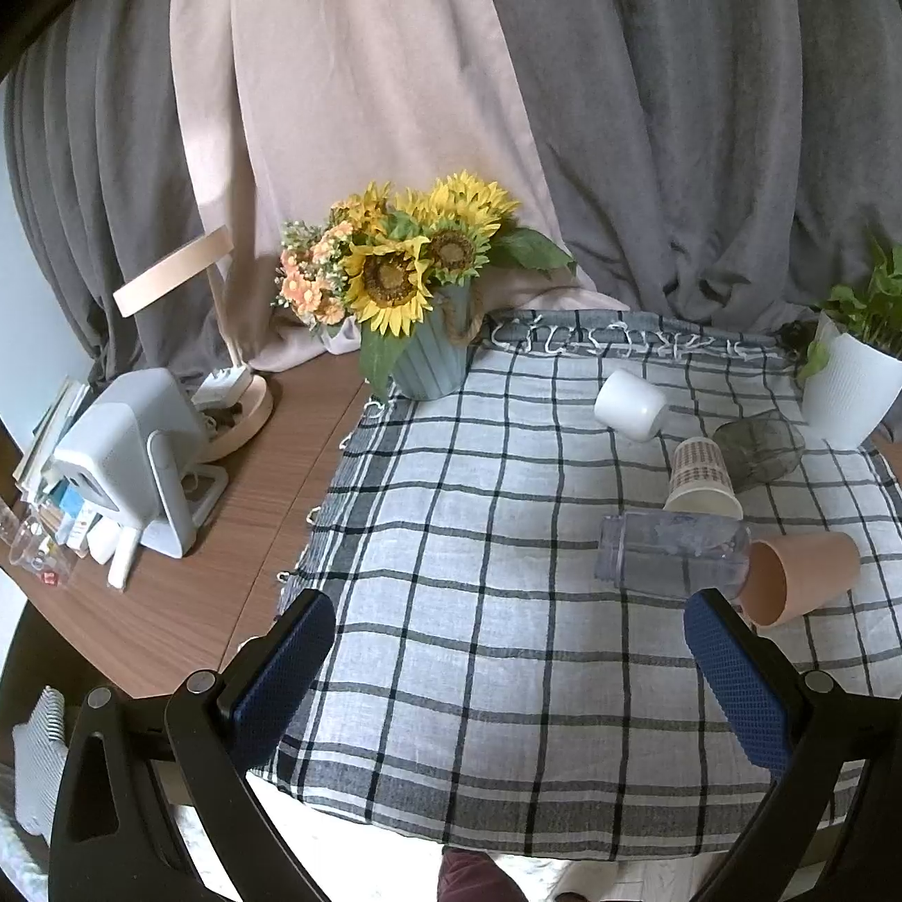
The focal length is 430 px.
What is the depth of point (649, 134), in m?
0.362
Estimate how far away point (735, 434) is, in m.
0.389
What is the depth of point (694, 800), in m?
0.214
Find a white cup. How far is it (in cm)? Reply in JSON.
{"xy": [631, 405], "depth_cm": 43.0}
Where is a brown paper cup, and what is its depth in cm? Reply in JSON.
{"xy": [805, 571], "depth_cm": 26.2}
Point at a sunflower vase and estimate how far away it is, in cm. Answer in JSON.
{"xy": [431, 368], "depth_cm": 50.1}
